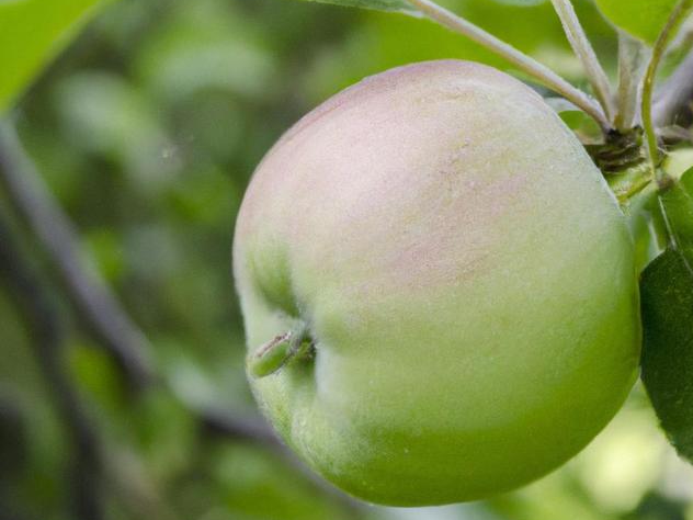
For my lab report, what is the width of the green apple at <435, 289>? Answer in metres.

0.06m

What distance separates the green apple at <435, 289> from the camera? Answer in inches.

9in

